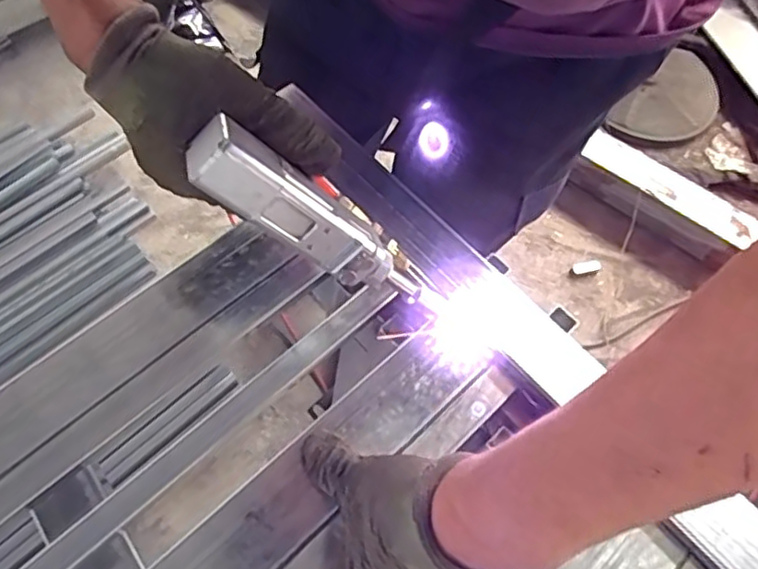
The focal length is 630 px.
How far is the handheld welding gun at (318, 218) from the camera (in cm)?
38.7
